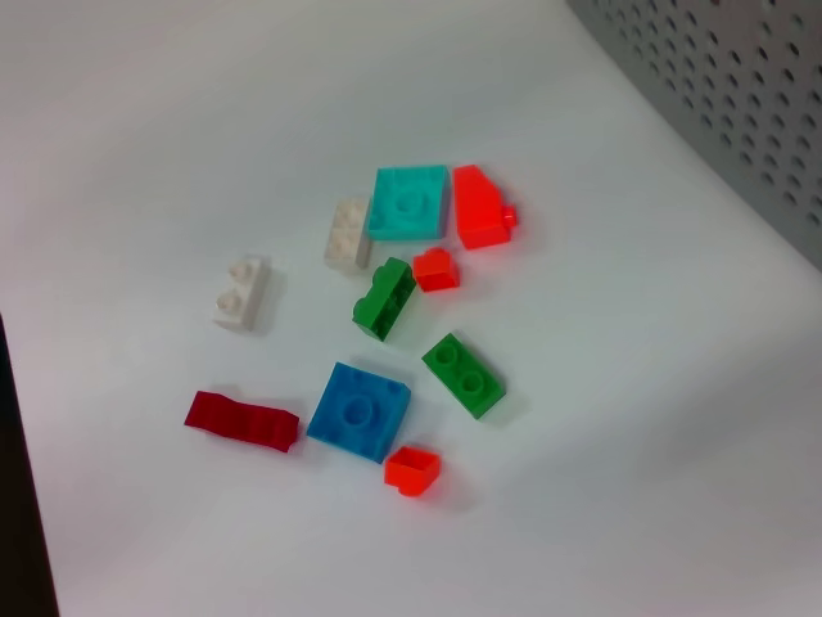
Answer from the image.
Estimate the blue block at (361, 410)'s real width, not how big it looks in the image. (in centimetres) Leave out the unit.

3.3

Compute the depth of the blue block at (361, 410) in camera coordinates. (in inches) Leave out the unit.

11.8

